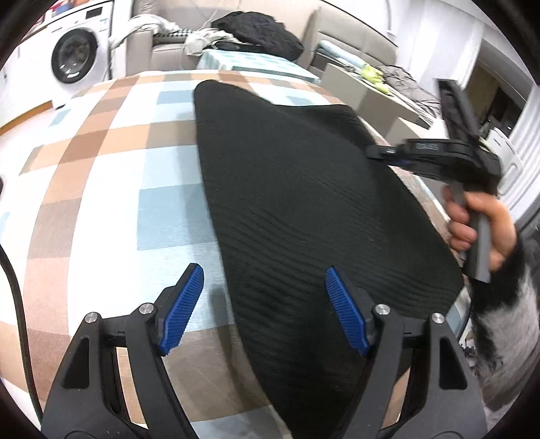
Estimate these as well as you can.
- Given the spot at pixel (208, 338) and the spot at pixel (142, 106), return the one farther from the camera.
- The spot at pixel (142, 106).
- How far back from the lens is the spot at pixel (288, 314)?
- 4.7 inches.
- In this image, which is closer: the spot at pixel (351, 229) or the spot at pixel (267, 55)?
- The spot at pixel (351, 229).
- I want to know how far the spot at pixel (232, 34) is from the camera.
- 47.4 inches.
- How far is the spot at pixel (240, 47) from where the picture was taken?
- 47.9 inches.
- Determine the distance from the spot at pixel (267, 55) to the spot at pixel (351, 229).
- 65.5 inches.
